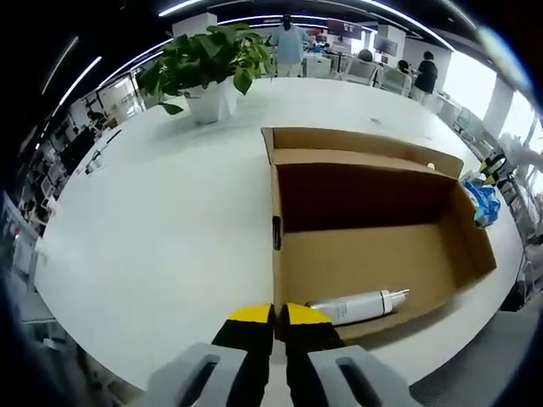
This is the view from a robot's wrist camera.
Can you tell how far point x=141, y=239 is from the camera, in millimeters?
roughly 230 millimeters

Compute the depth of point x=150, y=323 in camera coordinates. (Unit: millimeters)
roughly 161 millimeters

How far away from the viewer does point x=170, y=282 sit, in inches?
roughly 7.7 inches

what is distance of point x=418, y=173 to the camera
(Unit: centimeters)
roughly 17.1 centimeters

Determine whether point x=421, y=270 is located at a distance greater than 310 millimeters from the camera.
no

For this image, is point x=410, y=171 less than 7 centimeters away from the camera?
no

